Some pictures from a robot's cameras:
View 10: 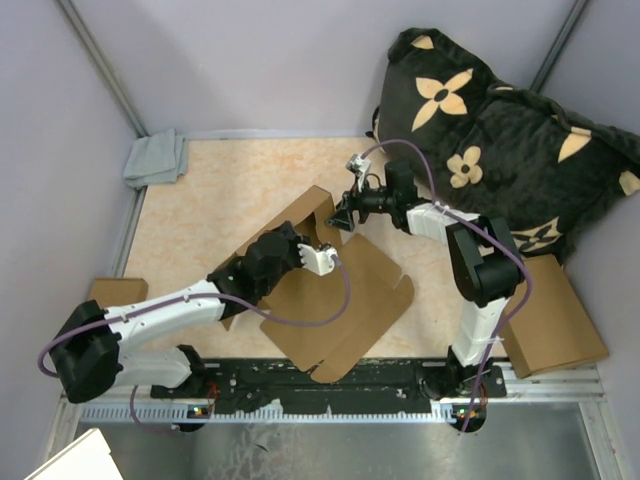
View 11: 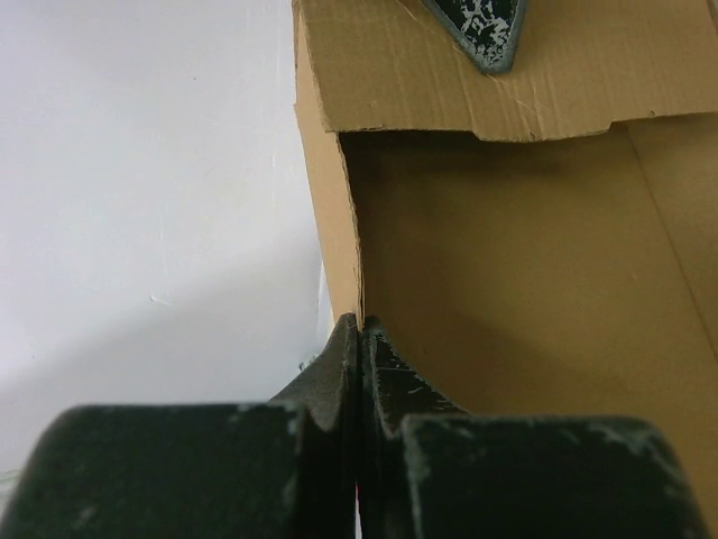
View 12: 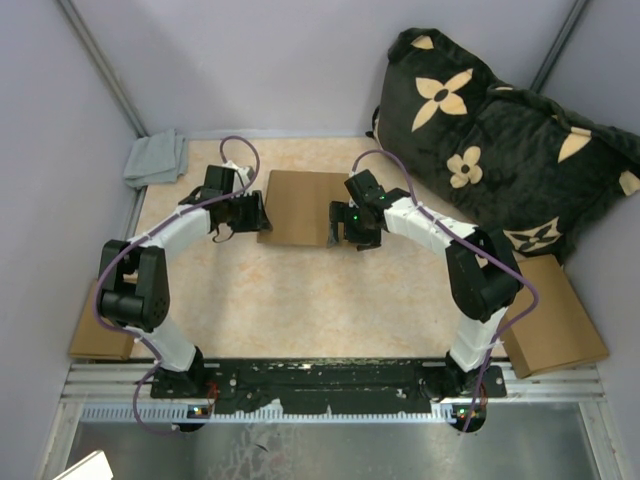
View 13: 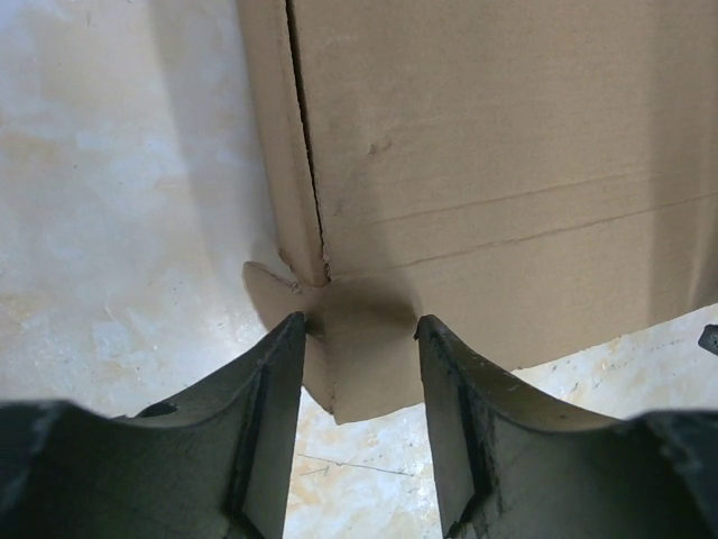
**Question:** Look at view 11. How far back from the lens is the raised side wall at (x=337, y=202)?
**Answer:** 15.8 centimeters

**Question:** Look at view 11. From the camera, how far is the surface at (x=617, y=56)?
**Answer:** 19.1 centimeters

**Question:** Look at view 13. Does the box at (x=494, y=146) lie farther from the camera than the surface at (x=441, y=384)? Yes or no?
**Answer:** yes

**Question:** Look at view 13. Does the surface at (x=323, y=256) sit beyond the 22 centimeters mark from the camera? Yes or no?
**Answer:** no

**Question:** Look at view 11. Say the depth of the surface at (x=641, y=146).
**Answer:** 24.8 centimeters

